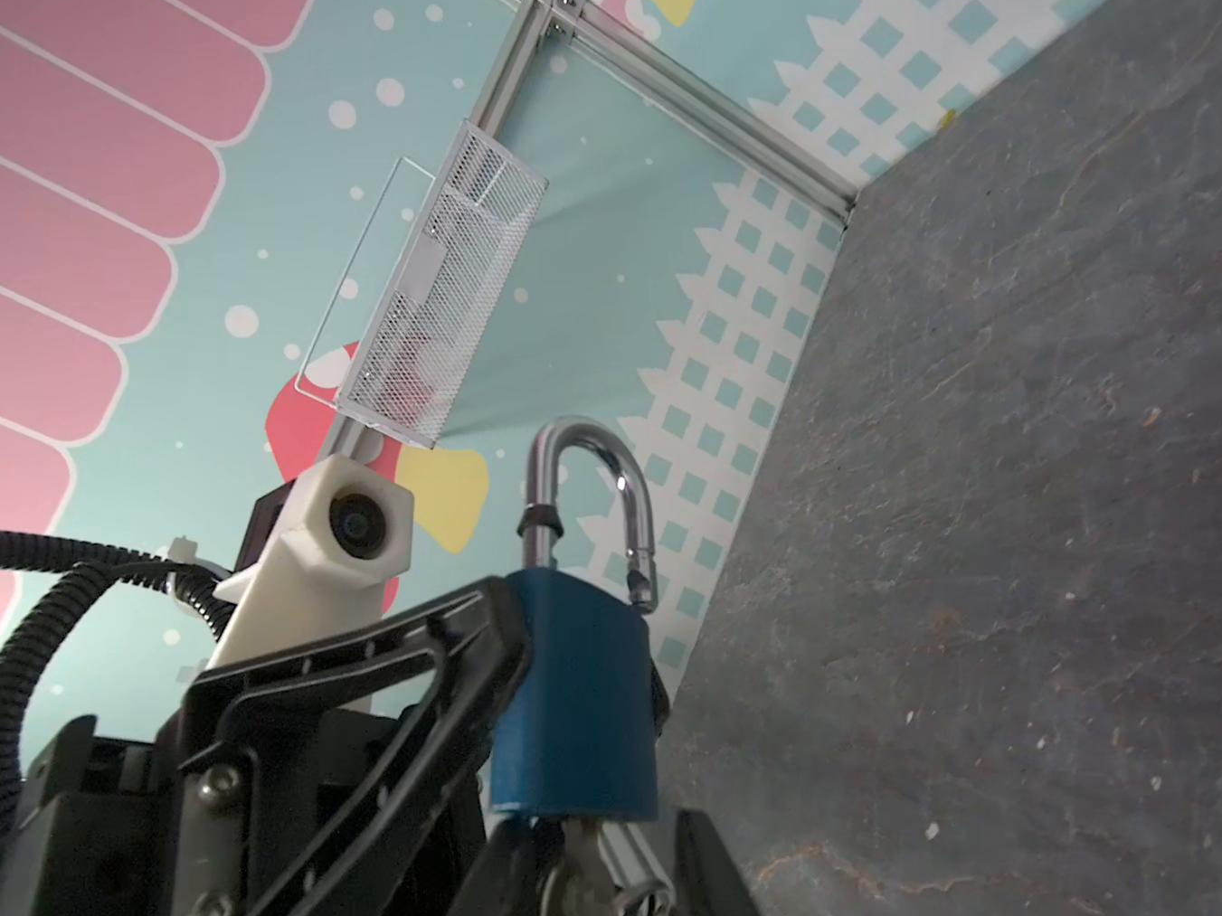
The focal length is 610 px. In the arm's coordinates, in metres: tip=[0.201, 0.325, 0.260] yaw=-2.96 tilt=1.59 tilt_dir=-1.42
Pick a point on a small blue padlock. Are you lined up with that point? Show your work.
Small blue padlock: pixel (571, 757)
Spot straight below the gripper: (600, 857)
Error right in the picture ≈ 0.010 m, ignoring height (the point only appears left of the landing spot because of the viewpoint)
Error up in the picture ≈ 0.005 m
Picture right, in the arm's axes = (cos(yaw), sin(yaw)) = (cos(-2.96), sin(-2.96)) = (-0.984, -0.181)
Picture up, in the arm's axes = (-sin(yaw), cos(yaw)) = (0.181, -0.984)
Move = error right * picture right + error up * picture up = 0.010 * (-0.984, -0.181) + 0.005 * (0.181, -0.984) = (-0.009, -0.007) m
Target = tip + move = (0.201, 0.325) + (-0.009, -0.007) = (0.192, 0.318) m
Distance to move = sqrt((-0.009)^2 + (-0.007)^2) = 0.011 m
Lined up (within 0.02 m)? 0.011 < 0.02, so yes
